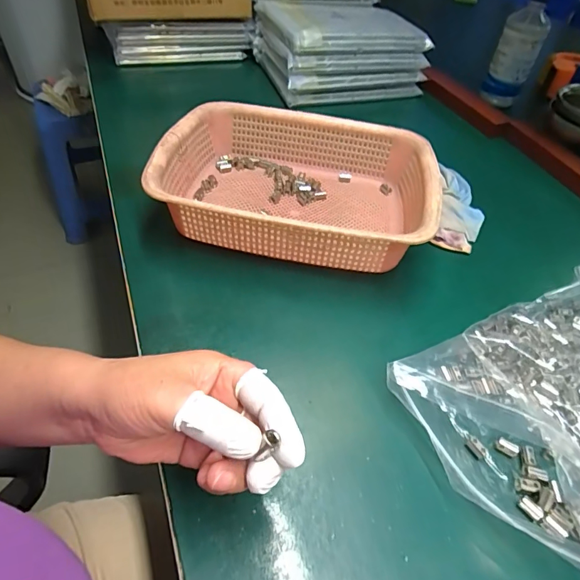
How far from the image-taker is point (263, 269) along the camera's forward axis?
1.402 ft

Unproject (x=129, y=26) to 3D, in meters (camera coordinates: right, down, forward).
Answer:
(-0.272, -0.448, 0.680)

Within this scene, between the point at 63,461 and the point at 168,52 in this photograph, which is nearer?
the point at 63,461

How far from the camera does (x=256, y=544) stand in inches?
10.84

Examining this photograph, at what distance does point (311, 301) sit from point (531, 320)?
20.9 cm

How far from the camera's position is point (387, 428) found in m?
0.33

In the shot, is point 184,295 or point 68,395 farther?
point 184,295

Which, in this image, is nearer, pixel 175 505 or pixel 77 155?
pixel 175 505

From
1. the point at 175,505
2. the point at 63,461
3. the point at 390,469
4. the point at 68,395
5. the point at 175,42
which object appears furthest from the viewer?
the point at 175,42

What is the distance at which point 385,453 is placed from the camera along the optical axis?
1.050ft

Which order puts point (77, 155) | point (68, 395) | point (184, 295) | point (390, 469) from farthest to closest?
point (77, 155), point (184, 295), point (390, 469), point (68, 395)

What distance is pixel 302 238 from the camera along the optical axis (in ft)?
1.28

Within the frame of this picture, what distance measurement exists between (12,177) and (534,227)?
2.20m

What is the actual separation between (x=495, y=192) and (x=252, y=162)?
356mm

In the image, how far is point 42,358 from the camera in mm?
267

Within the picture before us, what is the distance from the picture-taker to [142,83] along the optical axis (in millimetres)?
765

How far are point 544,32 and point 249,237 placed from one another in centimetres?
63.4

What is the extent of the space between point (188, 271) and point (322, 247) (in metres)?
0.14

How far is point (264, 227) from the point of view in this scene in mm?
392

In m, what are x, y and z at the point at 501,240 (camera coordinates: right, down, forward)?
(0.263, -0.063, 0.512)

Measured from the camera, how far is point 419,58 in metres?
0.69

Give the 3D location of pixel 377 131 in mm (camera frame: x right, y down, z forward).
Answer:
(108, -198, 506)

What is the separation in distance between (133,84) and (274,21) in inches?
11.34
